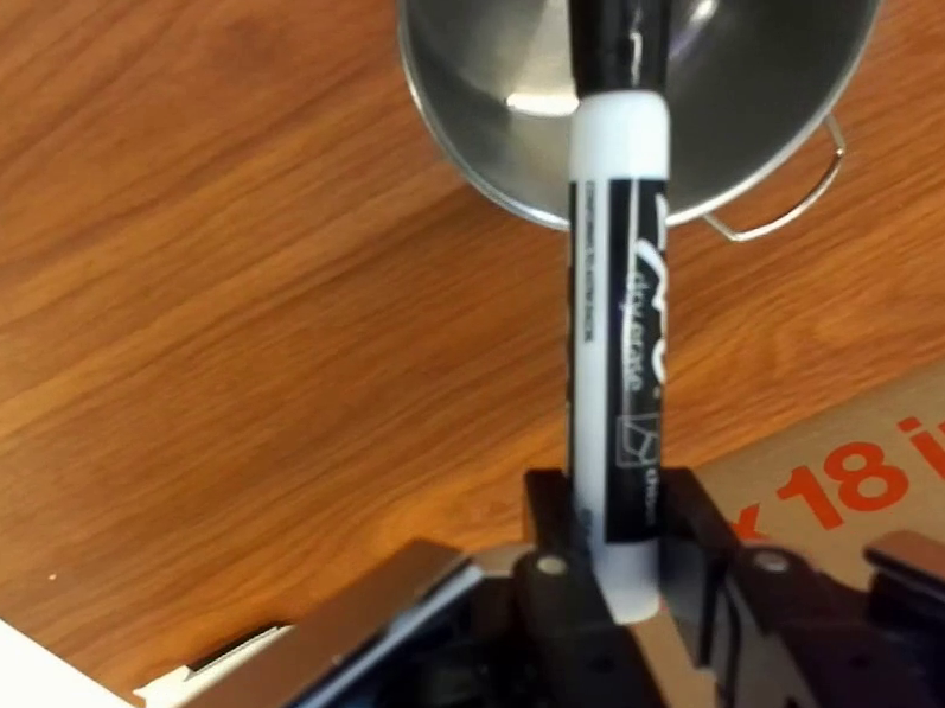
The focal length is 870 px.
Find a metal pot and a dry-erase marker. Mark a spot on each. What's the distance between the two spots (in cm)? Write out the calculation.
Metal pot: at (490, 123), depth ≈ 21.9 cm
Dry-erase marker: at (619, 356), depth ≈ 15.1 cm
Difference across the image ≈ 6.8 cm
Depth difference = 21.9 - 15.1 = 6.8 cm
Distance = √(difference across the image² + depth difference²) = √(6.8² + 6.8²) = 9.6 cm
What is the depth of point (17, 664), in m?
1.473
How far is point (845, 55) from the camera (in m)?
0.180
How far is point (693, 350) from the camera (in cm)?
30.1
